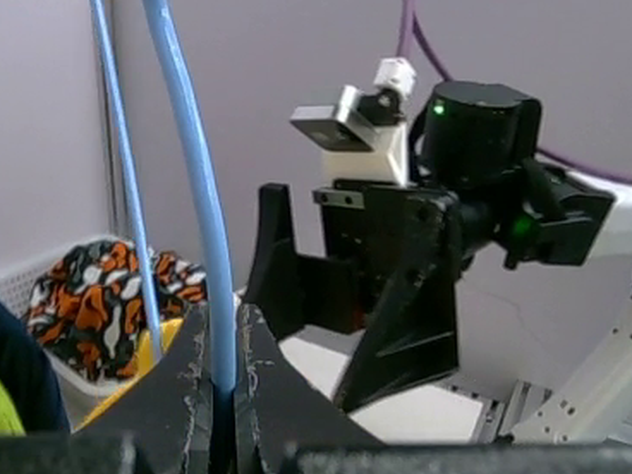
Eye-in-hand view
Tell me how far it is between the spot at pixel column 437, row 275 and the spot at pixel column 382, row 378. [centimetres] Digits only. 6.5
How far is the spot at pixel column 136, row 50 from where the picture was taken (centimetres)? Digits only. 108.1
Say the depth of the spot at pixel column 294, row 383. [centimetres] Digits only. 9.9
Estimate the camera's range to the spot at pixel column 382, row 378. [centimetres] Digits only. 36.7
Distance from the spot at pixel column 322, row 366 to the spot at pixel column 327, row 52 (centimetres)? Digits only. 46.6
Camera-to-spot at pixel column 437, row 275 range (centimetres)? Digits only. 38.3
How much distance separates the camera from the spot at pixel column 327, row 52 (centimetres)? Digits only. 95.3
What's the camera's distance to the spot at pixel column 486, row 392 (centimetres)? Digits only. 106.1
